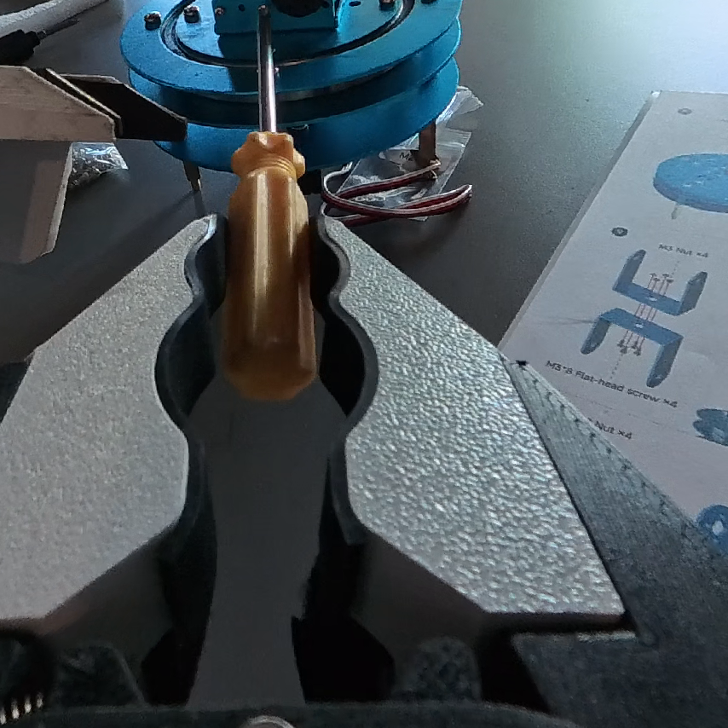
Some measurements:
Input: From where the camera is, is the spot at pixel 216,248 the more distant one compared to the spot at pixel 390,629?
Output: Yes
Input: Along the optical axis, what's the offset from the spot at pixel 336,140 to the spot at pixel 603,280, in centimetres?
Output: Approx. 3.2 cm
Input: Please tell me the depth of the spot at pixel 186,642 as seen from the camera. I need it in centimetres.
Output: Approx. 16.8 cm
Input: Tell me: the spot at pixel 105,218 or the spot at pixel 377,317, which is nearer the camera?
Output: The spot at pixel 377,317
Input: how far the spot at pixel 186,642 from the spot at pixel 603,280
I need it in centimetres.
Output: Approx. 16.9 cm
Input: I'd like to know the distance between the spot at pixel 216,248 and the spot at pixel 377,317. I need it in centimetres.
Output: Approx. 3.8 cm
